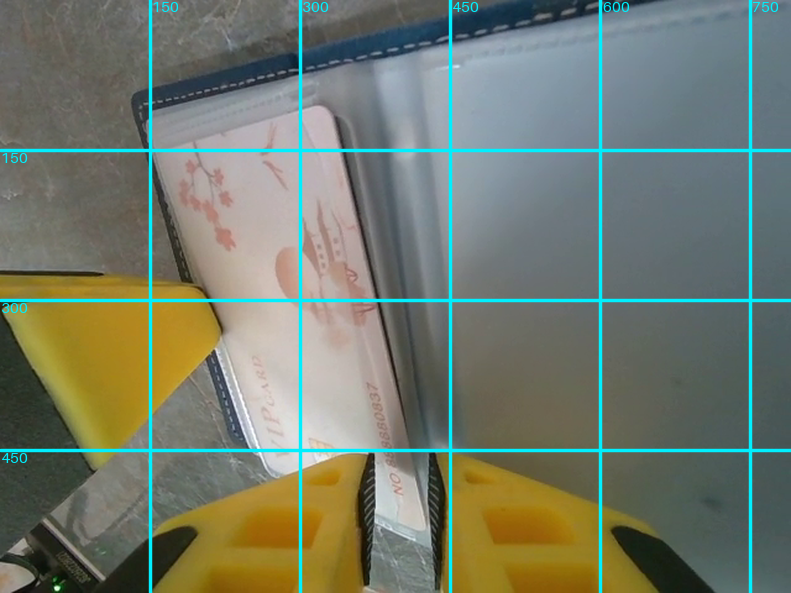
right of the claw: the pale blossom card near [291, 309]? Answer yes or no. no
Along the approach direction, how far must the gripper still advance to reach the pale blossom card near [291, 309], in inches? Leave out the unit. 1
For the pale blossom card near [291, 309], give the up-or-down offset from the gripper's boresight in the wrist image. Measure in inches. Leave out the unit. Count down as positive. -1
